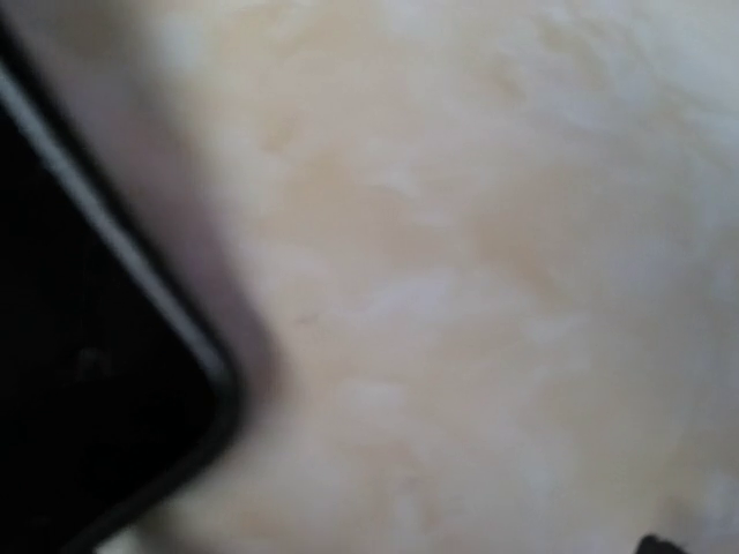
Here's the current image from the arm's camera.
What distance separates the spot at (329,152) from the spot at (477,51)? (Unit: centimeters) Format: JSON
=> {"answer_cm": 4.3}
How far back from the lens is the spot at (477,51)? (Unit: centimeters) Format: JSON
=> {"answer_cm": 12.8}
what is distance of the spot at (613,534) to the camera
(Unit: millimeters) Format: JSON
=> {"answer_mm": 107}
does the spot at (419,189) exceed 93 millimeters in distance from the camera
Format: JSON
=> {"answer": true}
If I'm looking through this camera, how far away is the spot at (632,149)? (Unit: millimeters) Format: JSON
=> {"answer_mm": 125}
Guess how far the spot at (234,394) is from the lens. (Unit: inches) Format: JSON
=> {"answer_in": 4.2}
